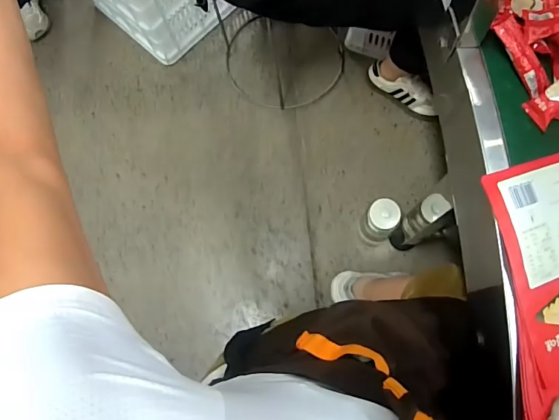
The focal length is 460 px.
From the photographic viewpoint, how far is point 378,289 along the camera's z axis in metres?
0.976

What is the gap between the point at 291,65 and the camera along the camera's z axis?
1323mm

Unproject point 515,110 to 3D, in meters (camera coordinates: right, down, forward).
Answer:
(0.333, -0.137, 0.572)

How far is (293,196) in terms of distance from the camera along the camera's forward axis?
4.029 ft

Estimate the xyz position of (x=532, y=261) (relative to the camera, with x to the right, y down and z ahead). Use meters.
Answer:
(0.323, 0.070, 0.518)

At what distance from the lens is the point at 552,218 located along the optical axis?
522 mm

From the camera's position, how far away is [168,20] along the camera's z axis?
1176 millimetres

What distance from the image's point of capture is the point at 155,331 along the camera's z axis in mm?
1183

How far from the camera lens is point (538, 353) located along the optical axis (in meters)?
0.492

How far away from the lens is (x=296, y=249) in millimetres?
1200

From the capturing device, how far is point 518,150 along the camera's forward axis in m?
0.566

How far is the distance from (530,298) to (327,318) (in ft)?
0.861

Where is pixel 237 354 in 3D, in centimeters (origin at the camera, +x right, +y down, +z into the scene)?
(-5.0, 17.2, 52.5)
